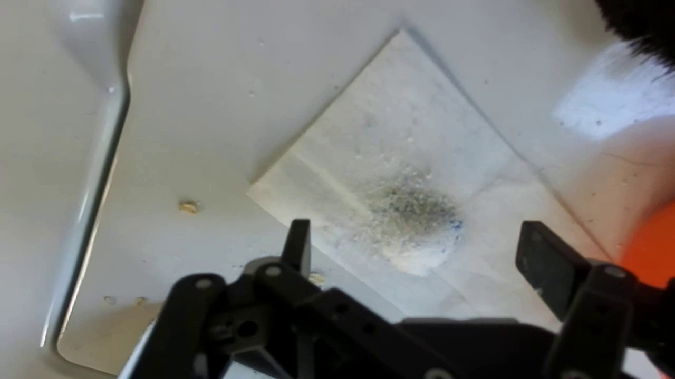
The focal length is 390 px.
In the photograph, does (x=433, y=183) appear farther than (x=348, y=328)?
Yes

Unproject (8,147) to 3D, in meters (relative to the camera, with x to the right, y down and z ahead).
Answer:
(-0.143, -0.019, 0.166)

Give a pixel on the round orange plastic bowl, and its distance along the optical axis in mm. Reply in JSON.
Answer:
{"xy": [654, 247], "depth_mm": 175}

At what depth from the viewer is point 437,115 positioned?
16.5cm

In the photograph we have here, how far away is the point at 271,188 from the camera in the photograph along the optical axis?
0.583 feet

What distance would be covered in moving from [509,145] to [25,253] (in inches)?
9.32

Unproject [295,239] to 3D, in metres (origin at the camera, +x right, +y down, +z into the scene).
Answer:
(-0.016, 0.017, 0.137)

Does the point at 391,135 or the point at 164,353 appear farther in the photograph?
the point at 391,135

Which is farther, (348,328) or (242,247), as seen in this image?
(242,247)

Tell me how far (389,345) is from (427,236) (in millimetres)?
119

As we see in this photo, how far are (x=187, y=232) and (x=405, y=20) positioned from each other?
0.448 feet

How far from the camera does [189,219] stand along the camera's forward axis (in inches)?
7.25

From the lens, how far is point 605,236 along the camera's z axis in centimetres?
19.7

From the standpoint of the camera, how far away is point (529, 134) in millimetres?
170

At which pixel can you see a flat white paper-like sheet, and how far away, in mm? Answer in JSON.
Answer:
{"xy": [390, 100], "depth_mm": 162}

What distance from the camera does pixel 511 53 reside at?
0.155m

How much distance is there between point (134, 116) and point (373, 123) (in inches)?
3.97

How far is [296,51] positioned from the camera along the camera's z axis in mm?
153

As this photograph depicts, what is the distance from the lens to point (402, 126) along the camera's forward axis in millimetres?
166

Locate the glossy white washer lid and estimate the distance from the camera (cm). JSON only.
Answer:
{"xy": [200, 132], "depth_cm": 16.6}
